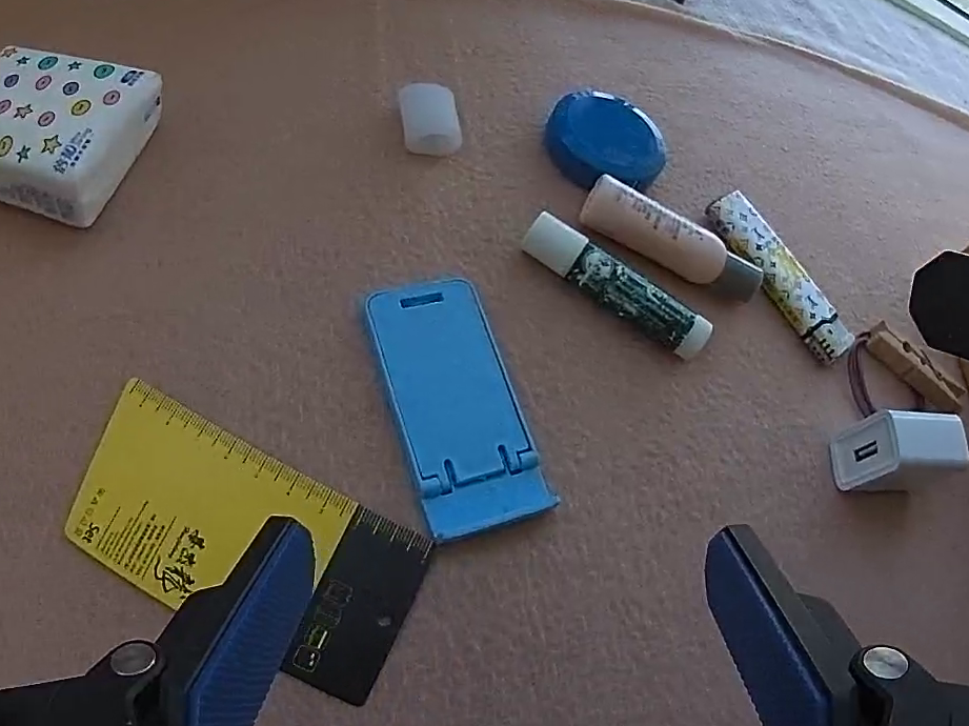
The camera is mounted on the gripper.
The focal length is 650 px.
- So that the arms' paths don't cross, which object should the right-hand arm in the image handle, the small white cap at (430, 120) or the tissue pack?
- The small white cap.
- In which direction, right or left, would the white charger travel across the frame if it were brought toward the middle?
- Left.
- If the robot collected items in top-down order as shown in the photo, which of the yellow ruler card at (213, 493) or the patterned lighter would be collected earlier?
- The patterned lighter.
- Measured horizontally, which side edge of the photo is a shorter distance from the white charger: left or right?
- Right.
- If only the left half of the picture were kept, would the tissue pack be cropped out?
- No.
